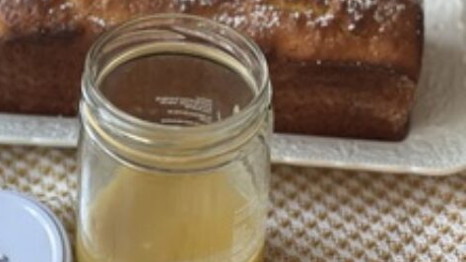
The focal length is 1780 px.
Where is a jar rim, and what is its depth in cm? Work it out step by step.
Pixel: (176, 131)
Edge pixels: (82, 82), (269, 96)
Size in pixels = √((269 - 82)² + (96 - 82)²) = 188 px
Real size ≈ 8.3 cm
Depth = focal length × real size / size in pixels = 1780 × 8.3 / 188 = 78.6 cm
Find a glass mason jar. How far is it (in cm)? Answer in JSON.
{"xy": [173, 174], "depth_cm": 78.5}
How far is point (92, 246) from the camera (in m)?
0.817
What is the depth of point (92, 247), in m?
0.817
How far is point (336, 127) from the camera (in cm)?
90.8
